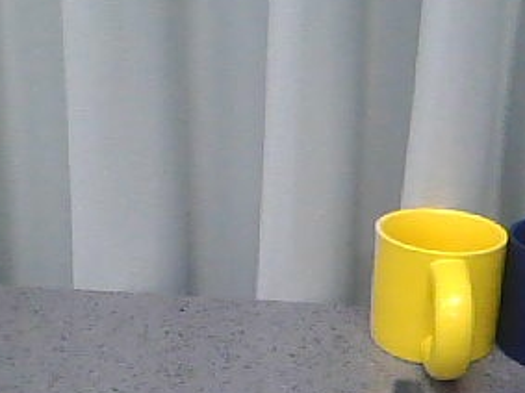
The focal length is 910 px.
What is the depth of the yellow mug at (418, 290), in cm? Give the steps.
True size ≈ 8.4 cm
Edges: (373, 285), (499, 301)
Size in pixels = sqrt((499 - 373)^2 + (301 - 285)^2) = 127 px
Distance = focal length * true size / size in pixels = 910 * 8.4 / 127 = 60.2 cm
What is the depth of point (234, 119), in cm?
66.0
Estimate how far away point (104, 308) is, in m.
0.65
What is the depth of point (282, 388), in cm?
56.0
